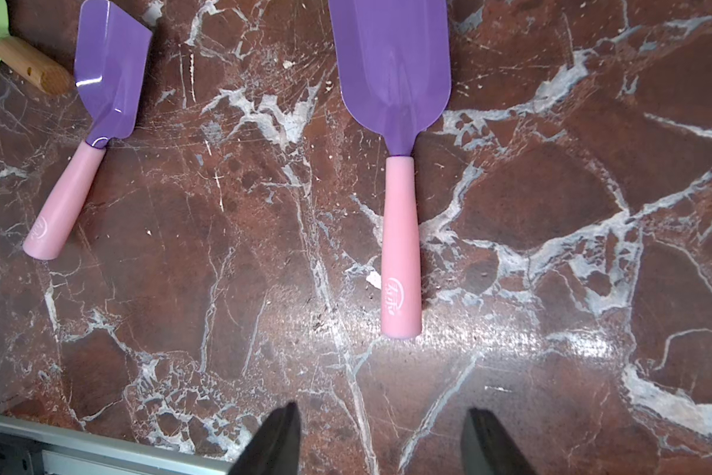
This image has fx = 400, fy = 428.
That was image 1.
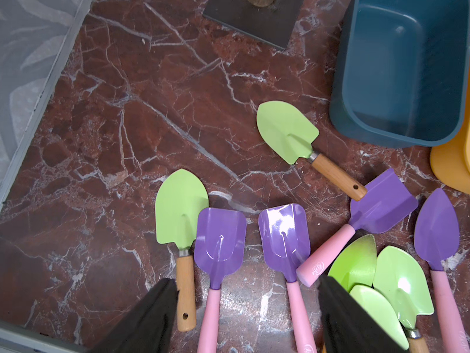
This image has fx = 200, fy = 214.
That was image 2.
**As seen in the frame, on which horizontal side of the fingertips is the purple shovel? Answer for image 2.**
Right

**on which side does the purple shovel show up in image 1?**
Left

